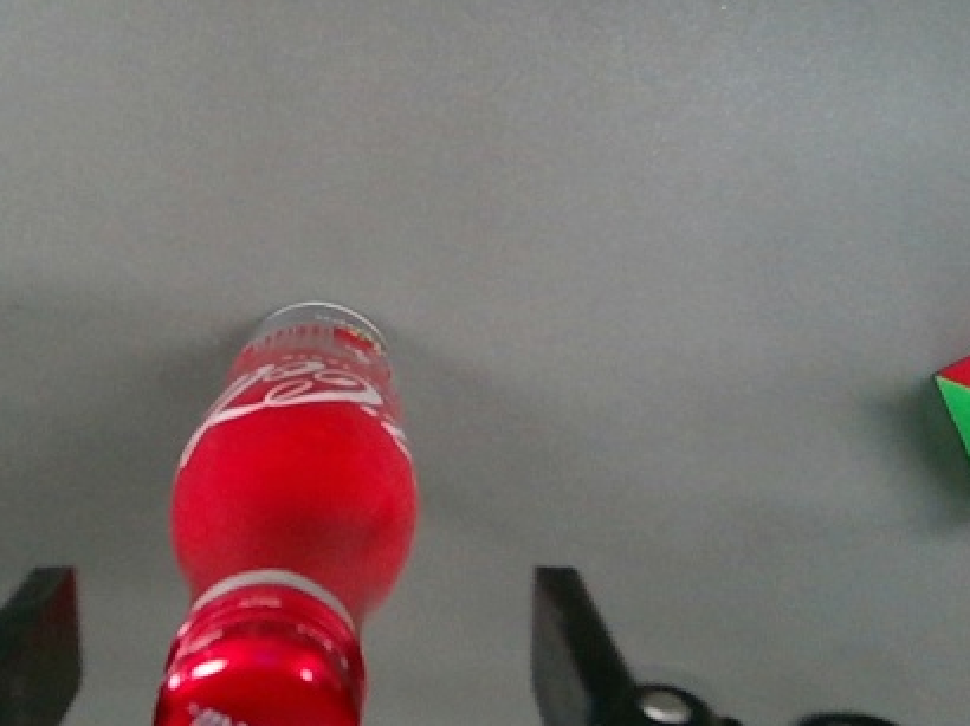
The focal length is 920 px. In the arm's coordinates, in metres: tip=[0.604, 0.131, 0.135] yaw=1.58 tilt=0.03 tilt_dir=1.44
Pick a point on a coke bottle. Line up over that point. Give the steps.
Coke bottle: at (289, 507)
Where the gripper would land: (294, 595)
Gap right in the image ≈ 0.000 m
Gap up in the image ≈ 0.014 m
Image right, in the arm's axes = (cos(yaw), sin(yaw)) = (cos(1.58), sin(1.58)) = (-0.009, 1.000)
Image up, in the arm's axes = (-sin(yaw), cos(yaw)) = (-1.000, -0.009)
Move = gap right × image right + gap up × image up = 0.000 × (-0.009, 1.000) + 0.014 × (-1.000, -0.009) = (-0.014, 0.000) m
New position = tip + move = (0.604, 0.131) + (-0.014, 0.000) = (0.590, 0.131) m
Distance to move = √((-0.014)² + 0.000²) = 0.014 m
Lined up to begin with (within 0.02 m)? 0.014 < 0.02, so yes
